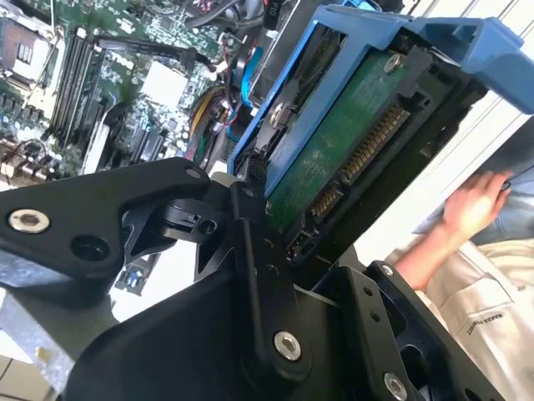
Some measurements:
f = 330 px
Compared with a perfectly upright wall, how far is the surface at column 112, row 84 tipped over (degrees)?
87
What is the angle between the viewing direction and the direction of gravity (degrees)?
32
